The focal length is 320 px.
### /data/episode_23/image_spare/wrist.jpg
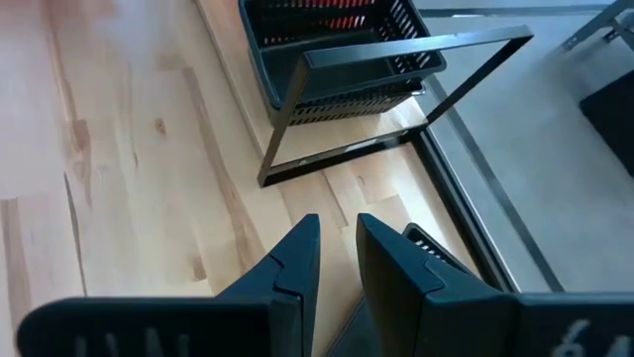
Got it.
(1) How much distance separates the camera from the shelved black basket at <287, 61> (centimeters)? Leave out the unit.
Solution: 32.6
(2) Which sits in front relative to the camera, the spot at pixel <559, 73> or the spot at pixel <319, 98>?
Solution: spot at pixel <319, 98>
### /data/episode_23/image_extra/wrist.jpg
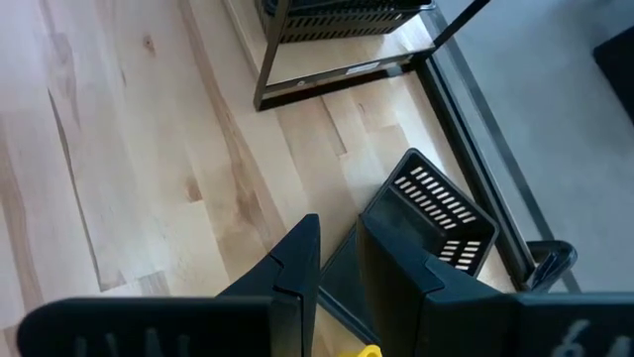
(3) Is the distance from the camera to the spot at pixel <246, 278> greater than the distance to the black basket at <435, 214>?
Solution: No
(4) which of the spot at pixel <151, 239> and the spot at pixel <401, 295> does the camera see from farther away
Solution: spot at pixel <151, 239>
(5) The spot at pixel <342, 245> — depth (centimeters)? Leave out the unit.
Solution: 25.1
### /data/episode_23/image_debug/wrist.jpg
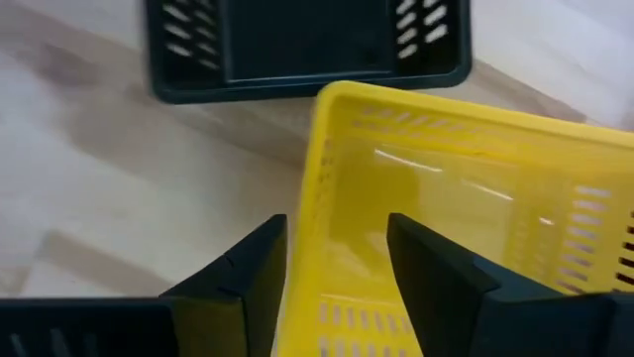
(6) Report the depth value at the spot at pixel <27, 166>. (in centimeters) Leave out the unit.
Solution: 17.3
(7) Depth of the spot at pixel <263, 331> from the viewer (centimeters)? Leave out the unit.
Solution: 7.3
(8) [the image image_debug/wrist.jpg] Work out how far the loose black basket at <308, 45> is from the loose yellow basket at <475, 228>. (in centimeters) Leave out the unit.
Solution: 13.6
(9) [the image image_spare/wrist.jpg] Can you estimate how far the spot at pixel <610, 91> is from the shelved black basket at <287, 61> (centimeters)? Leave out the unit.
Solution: 259.3
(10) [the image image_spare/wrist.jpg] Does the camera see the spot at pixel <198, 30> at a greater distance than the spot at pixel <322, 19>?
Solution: Yes
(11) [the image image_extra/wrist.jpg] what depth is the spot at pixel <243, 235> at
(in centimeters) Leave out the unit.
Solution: 27.9
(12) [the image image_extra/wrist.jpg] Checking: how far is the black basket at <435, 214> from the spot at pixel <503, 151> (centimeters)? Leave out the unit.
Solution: 162.1
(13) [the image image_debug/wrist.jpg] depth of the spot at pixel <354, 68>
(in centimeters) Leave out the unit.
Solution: 17.3
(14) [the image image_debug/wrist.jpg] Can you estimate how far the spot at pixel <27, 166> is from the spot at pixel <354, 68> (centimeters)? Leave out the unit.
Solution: 18.5
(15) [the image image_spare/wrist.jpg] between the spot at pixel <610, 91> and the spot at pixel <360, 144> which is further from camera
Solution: spot at pixel <610, 91>
